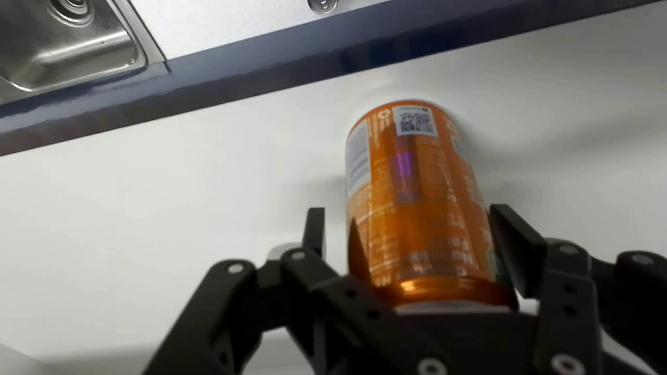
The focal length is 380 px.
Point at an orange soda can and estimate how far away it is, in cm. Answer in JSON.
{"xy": [417, 193], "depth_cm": 13.9}
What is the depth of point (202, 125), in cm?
18.7
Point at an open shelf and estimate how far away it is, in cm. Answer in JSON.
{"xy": [182, 208], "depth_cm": 22.9}
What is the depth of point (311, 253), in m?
0.120
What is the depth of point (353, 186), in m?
0.161
